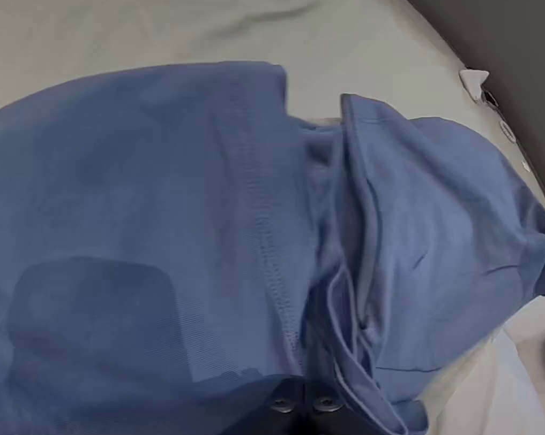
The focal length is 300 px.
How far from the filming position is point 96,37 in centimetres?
14.4

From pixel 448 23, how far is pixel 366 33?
0.528 metres

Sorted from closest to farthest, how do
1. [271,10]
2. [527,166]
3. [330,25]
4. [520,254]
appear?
[520,254]
[271,10]
[330,25]
[527,166]

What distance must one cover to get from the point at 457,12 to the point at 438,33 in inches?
3.33

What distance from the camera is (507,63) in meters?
0.522

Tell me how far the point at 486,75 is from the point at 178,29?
2.113 ft

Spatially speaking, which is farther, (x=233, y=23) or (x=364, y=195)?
(x=233, y=23)

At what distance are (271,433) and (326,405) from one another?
19 millimetres

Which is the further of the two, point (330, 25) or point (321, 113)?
point (330, 25)

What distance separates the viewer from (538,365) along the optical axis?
445 mm

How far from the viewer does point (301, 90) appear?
0.668 ft

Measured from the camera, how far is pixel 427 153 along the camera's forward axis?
167mm

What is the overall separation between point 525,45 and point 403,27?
1.121ft

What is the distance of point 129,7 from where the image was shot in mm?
167

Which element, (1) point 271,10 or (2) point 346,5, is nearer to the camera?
(1) point 271,10

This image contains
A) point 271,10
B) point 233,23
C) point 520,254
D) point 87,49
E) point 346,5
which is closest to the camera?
point 87,49

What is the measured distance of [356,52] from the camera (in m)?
0.287

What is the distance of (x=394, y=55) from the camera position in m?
0.347

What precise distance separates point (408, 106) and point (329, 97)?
0.402ft

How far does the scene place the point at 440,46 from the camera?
57.3 centimetres

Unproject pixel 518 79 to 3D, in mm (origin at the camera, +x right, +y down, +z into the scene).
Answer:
(554, -342, 509)

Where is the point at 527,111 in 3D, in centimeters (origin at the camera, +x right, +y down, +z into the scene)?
(56.9, -26.5, 50.9)

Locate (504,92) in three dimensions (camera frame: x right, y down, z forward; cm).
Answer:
(53.5, -31.6, 54.8)
